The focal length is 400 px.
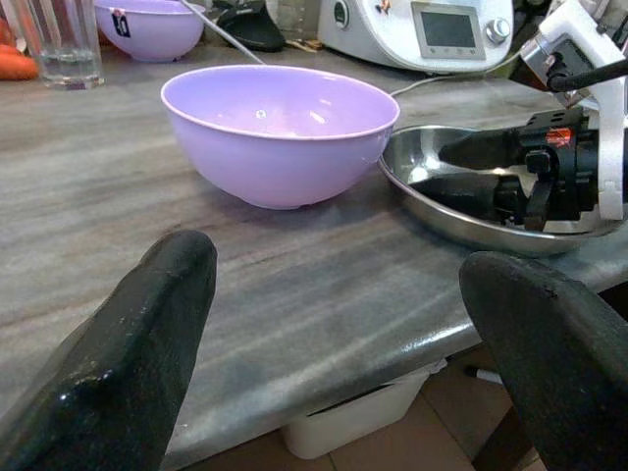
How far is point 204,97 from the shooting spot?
264 mm

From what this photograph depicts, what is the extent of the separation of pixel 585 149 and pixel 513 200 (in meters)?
0.04

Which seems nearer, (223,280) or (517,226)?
(223,280)

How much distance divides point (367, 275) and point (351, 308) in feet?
0.09

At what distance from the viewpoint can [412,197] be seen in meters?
0.23

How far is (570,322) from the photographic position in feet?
0.22

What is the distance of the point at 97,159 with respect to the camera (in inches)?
11.31

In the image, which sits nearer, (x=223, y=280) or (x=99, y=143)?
(x=223, y=280)

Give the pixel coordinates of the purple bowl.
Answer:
(281, 133)

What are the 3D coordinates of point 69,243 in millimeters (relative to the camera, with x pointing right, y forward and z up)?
(-131, 207, -5)

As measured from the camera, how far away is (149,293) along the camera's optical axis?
0.07 metres

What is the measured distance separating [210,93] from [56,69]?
238 mm

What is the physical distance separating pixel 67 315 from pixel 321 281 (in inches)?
4.52

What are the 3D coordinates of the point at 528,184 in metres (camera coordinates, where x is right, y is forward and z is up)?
(0.147, 0.276, 0.034)

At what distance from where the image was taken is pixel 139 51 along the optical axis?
497 millimetres

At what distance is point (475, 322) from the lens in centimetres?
10.0

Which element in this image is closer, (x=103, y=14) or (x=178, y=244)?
(x=178, y=244)

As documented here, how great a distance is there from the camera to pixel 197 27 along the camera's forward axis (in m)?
0.52
